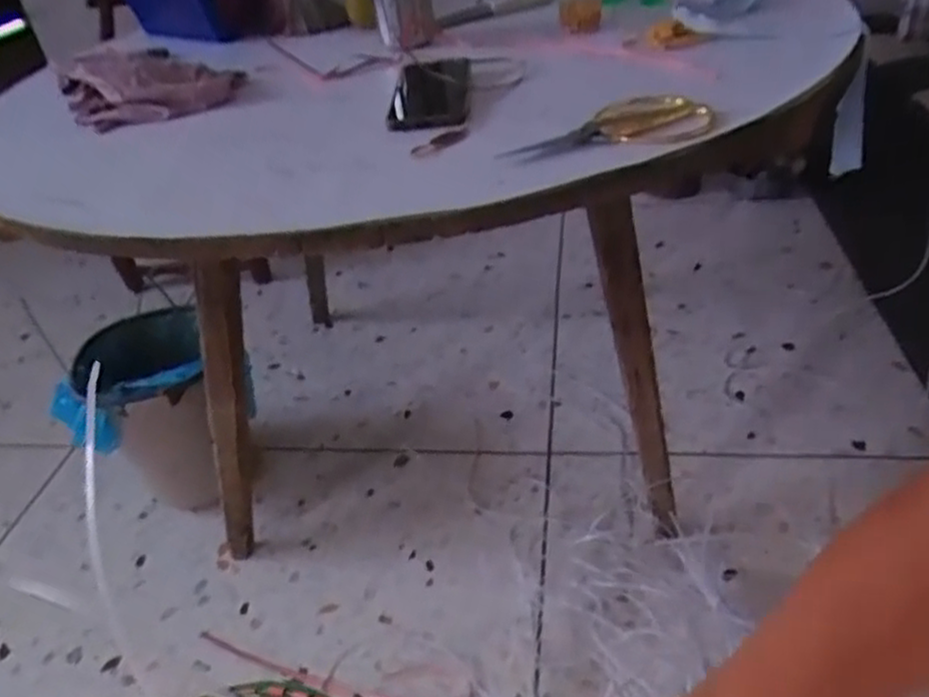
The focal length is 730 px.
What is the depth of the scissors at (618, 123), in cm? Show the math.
Edges: (503, 152), (711, 127)
Real size across the line of sight ≈ 17.4 cm
Apparent size = √((711 − 503)² + (152 − 127)²) = 209 px
Depth = focal length × real size ÷ apparent size = 730 × 17.4 ÷ 209 = 60.8 cm
